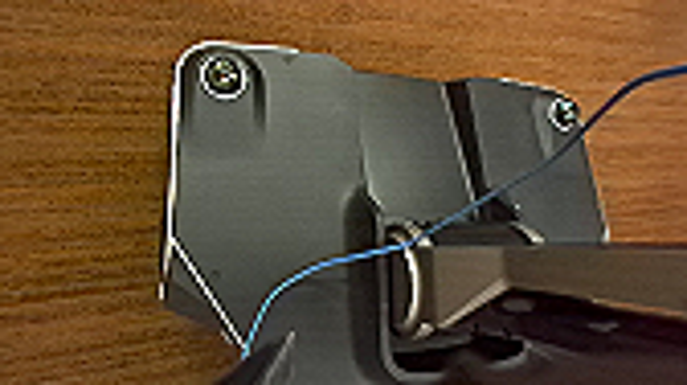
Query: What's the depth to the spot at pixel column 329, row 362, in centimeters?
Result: 39.8
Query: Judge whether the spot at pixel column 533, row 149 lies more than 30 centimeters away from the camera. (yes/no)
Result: Yes
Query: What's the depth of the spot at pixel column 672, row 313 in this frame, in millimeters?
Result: 194
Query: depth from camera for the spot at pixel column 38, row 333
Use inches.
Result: 23.3
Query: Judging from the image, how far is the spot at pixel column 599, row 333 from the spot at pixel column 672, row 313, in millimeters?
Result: 52
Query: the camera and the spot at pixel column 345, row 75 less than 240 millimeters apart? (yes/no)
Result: No
